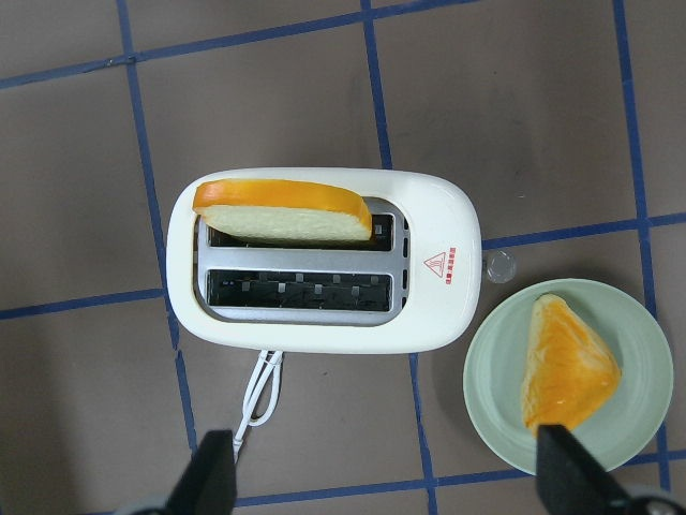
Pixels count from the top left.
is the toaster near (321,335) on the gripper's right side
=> no
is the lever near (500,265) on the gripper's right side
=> yes
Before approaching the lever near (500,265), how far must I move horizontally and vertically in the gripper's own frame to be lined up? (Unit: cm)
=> 9.7cm right, 3.5cm up
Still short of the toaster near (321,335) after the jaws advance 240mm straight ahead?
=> no
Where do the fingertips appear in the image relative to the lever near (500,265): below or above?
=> below
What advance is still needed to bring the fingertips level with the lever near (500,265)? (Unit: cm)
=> 19.6cm
